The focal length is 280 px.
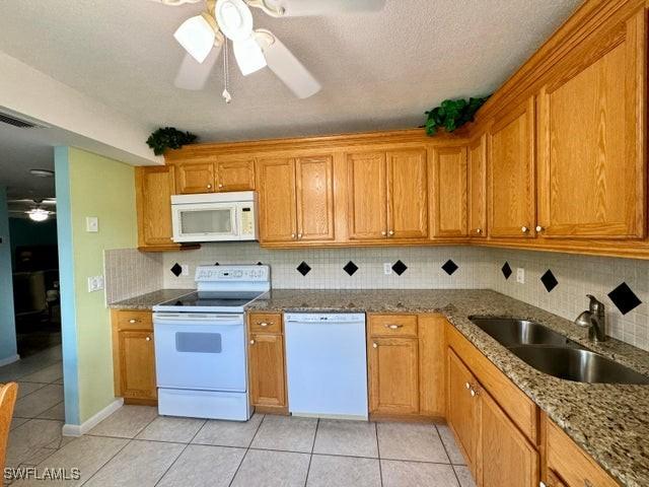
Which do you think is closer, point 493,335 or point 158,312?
point 493,335

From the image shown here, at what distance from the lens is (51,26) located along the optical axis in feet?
4.08

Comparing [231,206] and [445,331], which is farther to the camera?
[231,206]

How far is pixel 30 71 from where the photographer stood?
1.54m

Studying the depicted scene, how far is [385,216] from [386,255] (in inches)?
19.0

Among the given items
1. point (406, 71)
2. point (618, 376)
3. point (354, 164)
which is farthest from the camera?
point (354, 164)

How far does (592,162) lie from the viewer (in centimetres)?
106

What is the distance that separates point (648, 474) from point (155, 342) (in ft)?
8.75

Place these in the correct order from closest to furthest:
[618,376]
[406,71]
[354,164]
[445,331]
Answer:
[618,376], [406,71], [445,331], [354,164]

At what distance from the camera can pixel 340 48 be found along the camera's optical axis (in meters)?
1.41

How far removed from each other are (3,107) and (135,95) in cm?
63

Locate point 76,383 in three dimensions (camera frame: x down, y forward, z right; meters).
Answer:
(1.04, 2.08, -1.85)

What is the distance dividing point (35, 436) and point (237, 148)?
8.73ft

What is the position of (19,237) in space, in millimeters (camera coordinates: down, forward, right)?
(-160, 8008, -8765)

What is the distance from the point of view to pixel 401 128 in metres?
2.44

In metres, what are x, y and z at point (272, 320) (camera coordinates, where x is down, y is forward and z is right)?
(0.60, 2.19, -0.41)

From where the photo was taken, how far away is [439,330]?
2016 mm

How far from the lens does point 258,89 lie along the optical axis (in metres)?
1.77

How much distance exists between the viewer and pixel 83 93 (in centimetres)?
183

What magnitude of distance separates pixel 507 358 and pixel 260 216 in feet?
6.59

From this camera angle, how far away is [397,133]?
2.26 m

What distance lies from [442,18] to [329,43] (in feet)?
1.71
